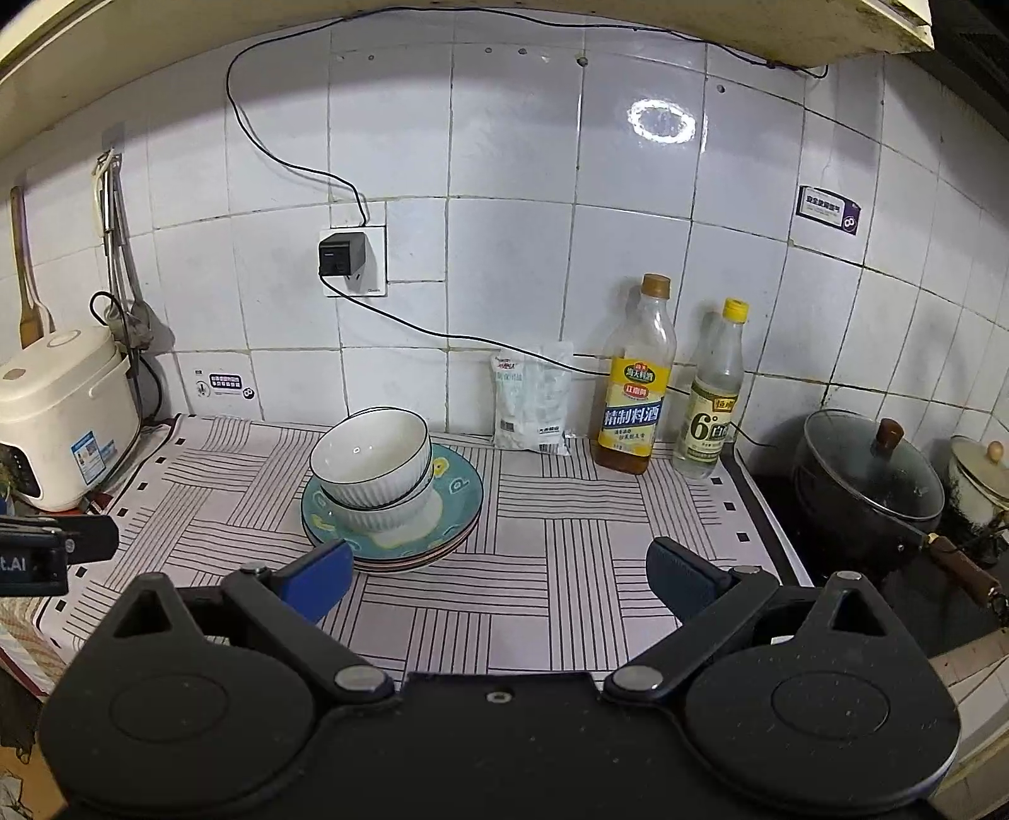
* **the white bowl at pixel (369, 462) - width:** 12.0 cm
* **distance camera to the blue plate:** 54.3 cm
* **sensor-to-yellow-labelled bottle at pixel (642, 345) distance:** 54.1 cm
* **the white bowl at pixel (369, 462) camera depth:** 50.2 cm
